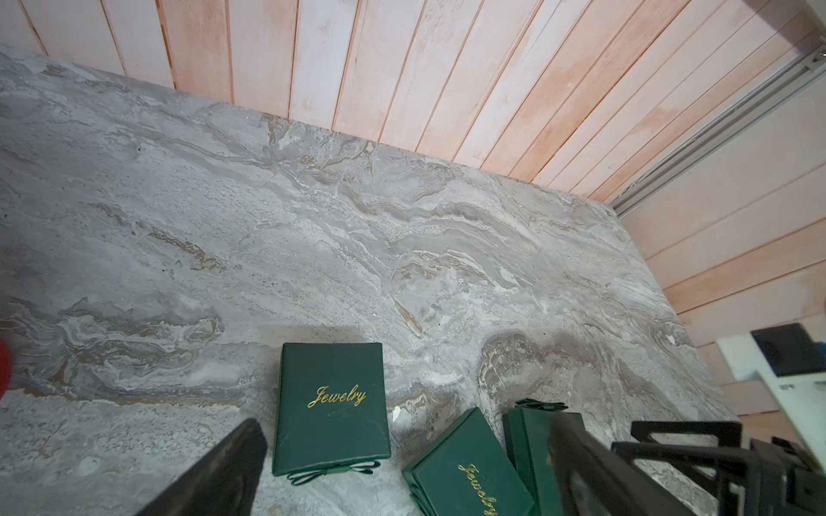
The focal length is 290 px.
Is the bow box at 331,428 leftward or rightward of the gripper? left
In which lateral direction, left or right, does the small green box at 526,423 sit relative to the gripper? right
What's the camera depth reading for the bow box at 331,428? 21.4 centimeters
How far forward must the end effector still travel before its fingertips come level with the small green box at 526,423? 12.3 centimeters
